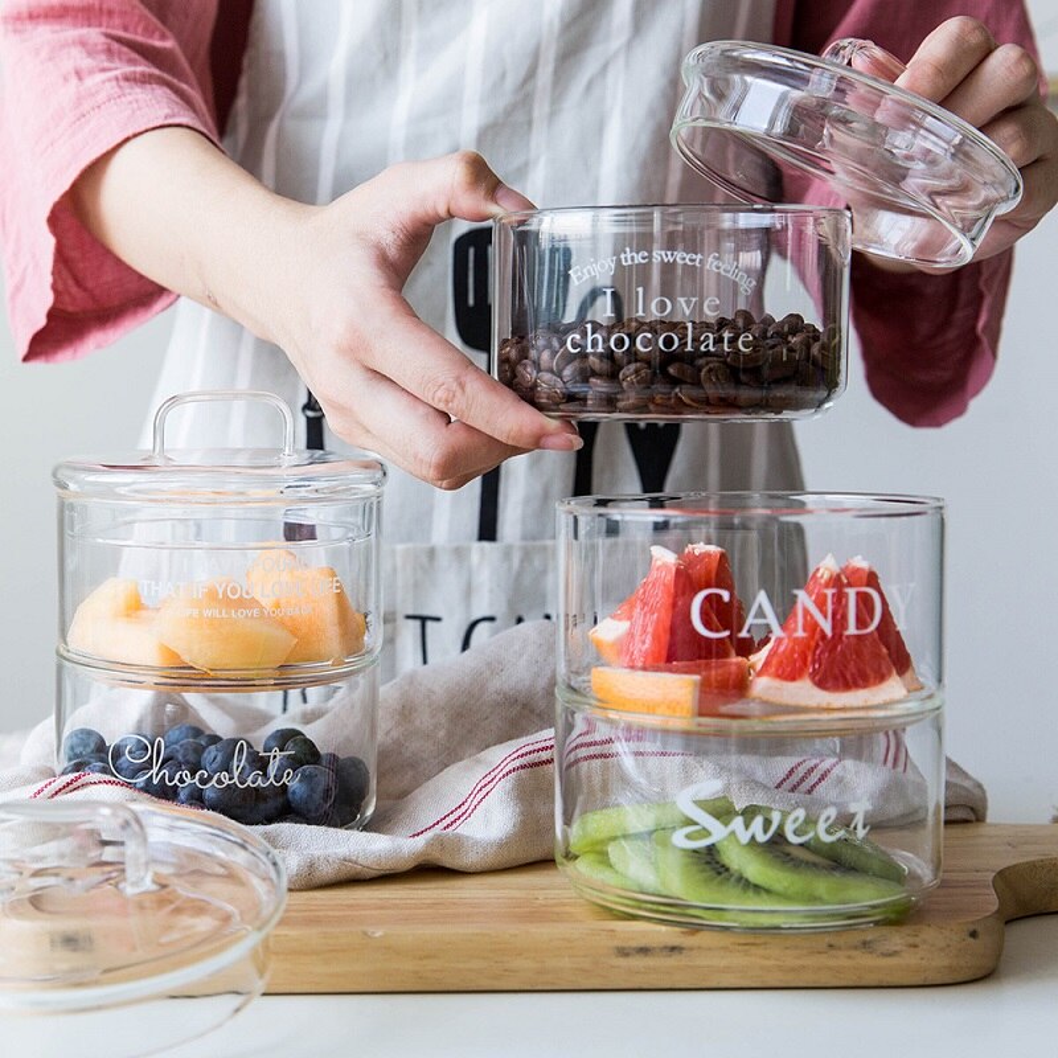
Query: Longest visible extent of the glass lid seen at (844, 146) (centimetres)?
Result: 10.4
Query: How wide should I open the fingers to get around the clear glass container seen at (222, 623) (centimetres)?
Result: 10.6
